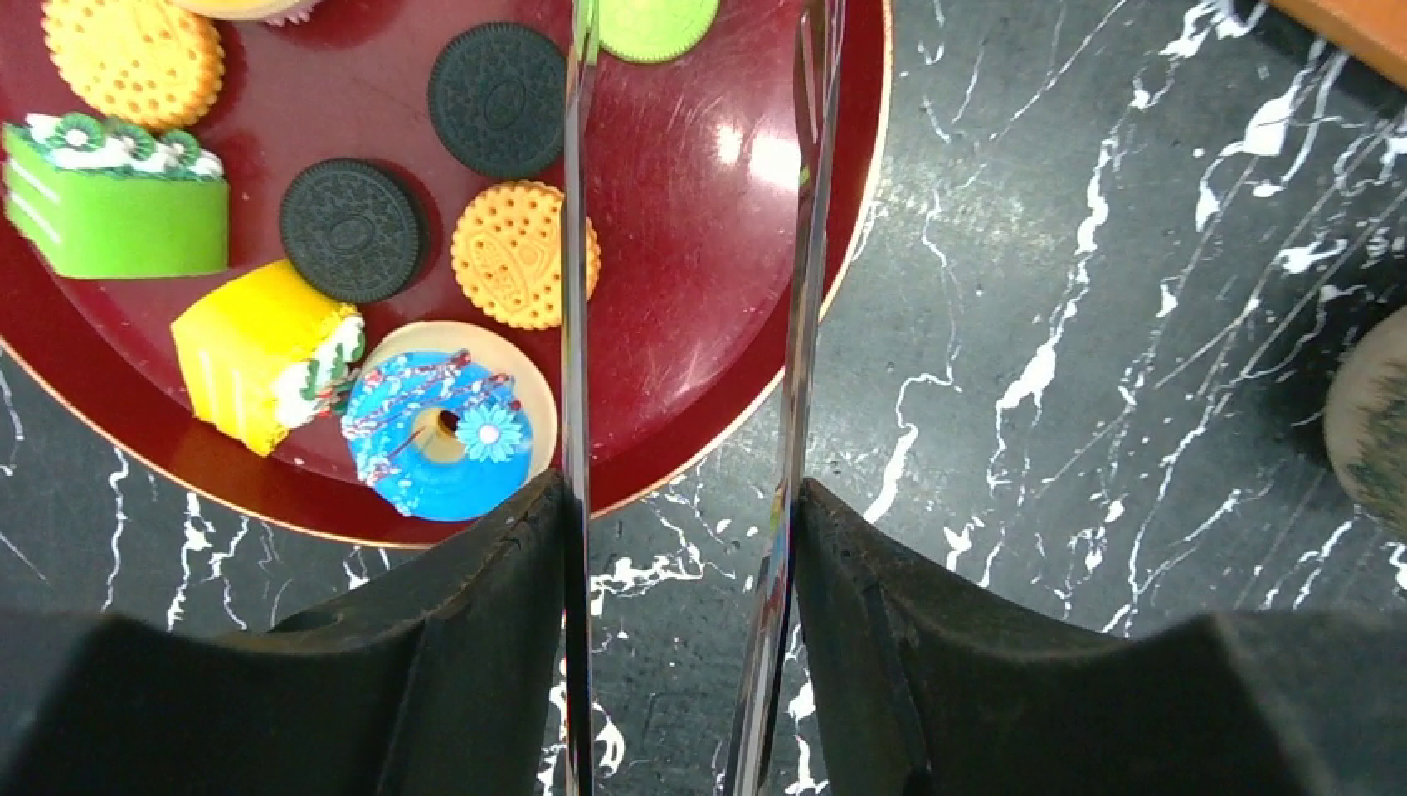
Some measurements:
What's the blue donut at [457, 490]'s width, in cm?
~6.1 cm
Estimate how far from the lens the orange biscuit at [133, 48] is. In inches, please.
~8.3 in
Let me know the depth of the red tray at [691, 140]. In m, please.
~0.232 m
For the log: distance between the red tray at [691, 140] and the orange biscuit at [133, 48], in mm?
~168 mm
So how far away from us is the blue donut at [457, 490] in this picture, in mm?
~238 mm
